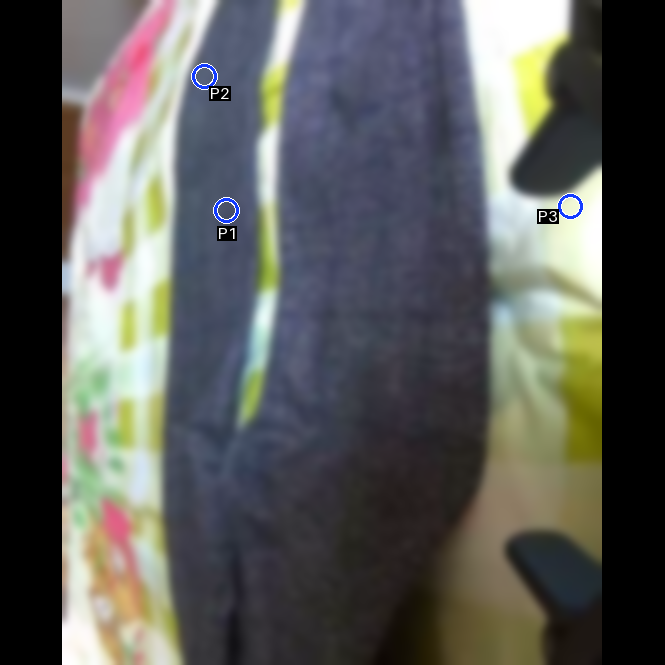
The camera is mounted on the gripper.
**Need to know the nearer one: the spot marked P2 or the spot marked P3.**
spot marked P3

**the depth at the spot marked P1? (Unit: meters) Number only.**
0.392

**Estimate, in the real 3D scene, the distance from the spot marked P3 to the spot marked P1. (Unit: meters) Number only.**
0.274

